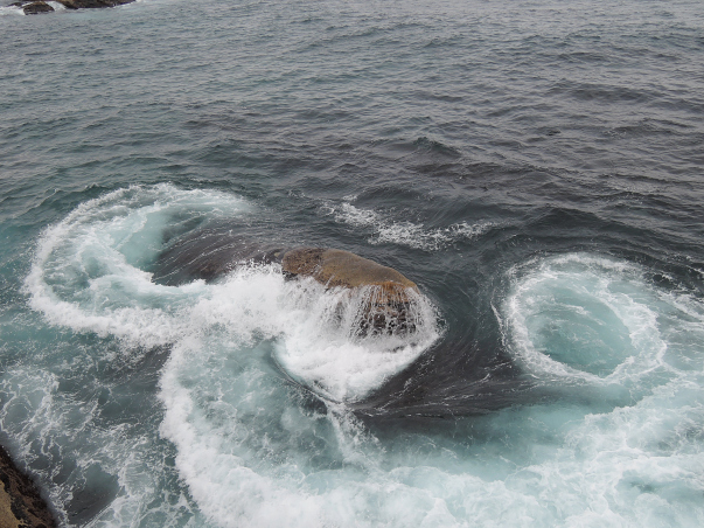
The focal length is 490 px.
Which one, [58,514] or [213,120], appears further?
[213,120]

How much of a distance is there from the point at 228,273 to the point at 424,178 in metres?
10.6

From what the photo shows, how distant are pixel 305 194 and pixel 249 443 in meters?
12.9

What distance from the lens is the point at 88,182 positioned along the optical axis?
79.2ft

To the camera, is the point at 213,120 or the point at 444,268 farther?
the point at 213,120

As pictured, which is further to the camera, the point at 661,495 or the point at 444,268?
the point at 444,268

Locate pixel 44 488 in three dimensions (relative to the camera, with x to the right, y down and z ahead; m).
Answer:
(-7.05, 5.17, 11.16)

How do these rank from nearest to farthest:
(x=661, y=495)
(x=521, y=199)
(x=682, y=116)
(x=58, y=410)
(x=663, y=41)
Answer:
(x=661, y=495), (x=58, y=410), (x=521, y=199), (x=682, y=116), (x=663, y=41)

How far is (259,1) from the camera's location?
66.0 metres

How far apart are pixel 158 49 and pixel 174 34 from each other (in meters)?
6.21

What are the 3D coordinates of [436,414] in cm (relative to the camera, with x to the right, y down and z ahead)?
(218, 389, 1253)

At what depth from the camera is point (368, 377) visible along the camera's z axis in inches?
535

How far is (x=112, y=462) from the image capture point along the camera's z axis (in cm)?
1176

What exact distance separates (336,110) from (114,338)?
2096 centimetres

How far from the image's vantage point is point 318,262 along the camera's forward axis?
16.2m

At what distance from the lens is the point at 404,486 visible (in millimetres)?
10932

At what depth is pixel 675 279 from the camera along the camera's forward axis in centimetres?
1623

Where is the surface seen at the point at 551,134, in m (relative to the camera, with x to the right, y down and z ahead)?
(10.59, -6.83, 25.88)

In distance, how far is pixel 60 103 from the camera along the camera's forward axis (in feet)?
110

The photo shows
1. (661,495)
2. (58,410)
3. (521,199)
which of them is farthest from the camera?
(521,199)

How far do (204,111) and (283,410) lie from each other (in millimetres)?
24556

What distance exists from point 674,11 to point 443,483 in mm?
53876

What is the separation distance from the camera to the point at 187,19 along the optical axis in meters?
56.7
